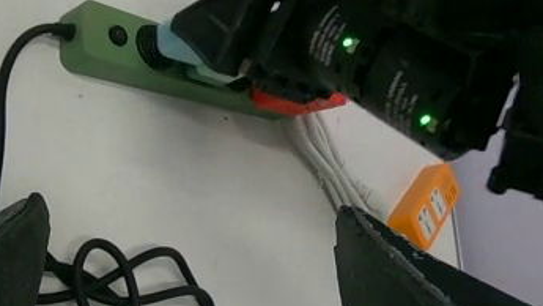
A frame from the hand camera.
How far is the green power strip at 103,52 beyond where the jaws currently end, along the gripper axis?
24.3 cm

